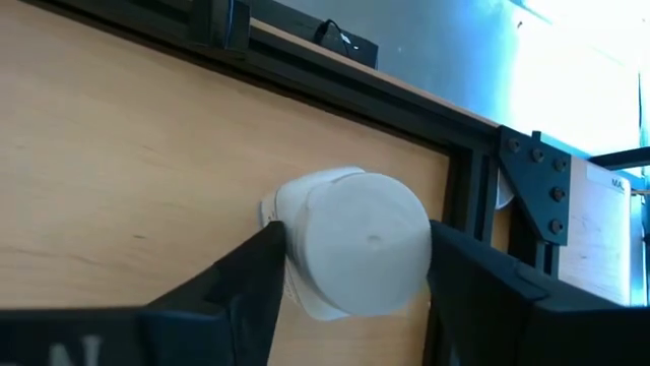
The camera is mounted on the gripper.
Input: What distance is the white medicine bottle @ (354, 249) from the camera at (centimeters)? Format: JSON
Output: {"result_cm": 9.9}
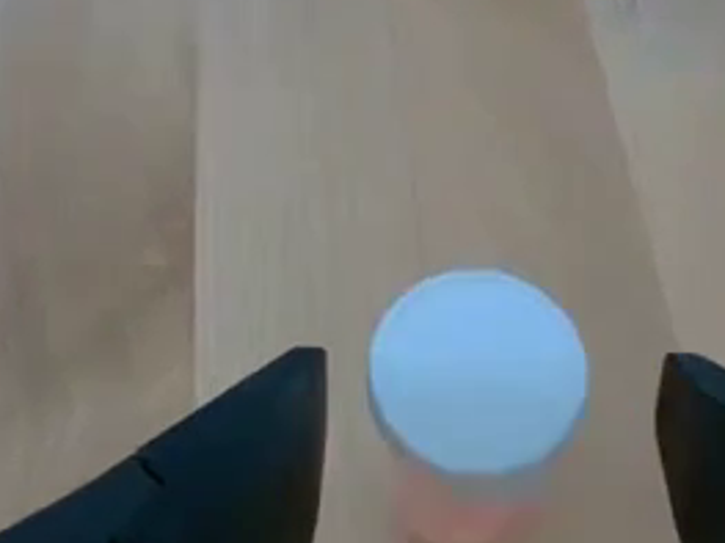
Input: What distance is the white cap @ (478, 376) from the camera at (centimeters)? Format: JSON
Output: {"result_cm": 10.3}
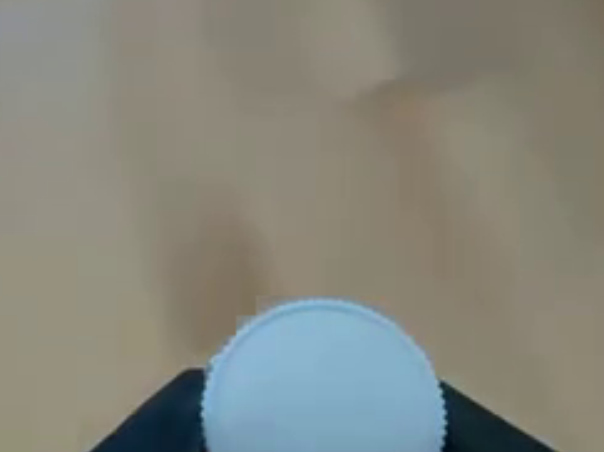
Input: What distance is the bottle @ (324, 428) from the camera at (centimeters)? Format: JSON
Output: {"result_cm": 8.5}
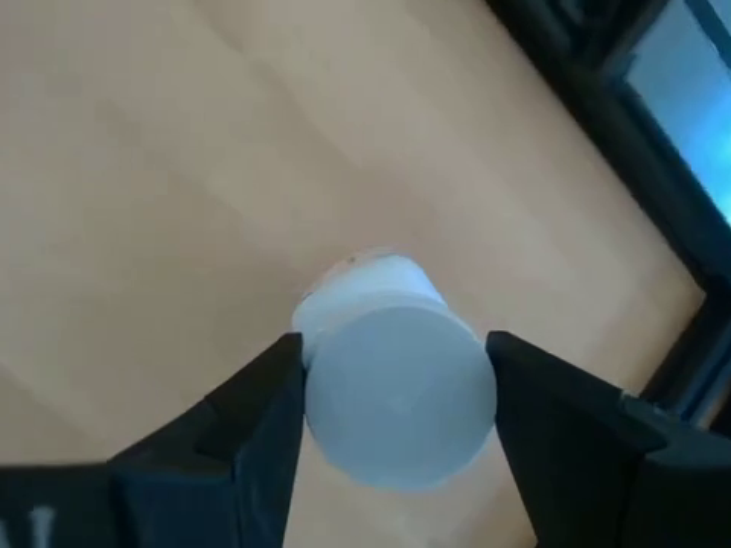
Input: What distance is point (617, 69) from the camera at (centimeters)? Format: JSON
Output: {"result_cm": 21.5}
